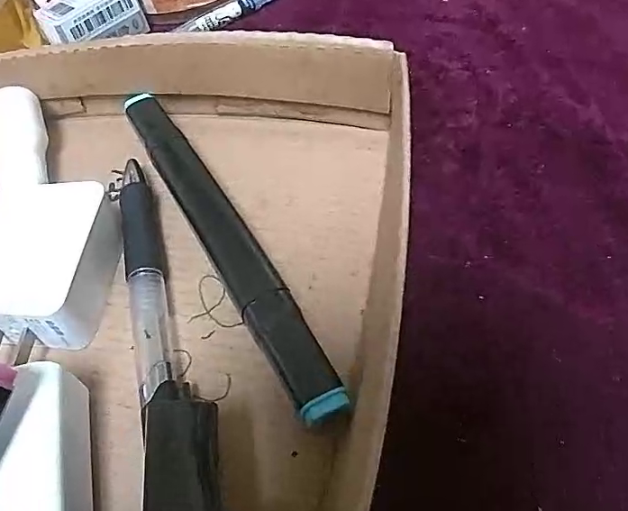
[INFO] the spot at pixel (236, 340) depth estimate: 157 mm
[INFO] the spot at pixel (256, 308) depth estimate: 148 mm
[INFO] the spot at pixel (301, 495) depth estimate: 131 mm
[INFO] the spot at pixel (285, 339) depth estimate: 141 mm
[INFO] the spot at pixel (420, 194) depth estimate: 189 mm
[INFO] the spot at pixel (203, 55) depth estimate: 191 mm
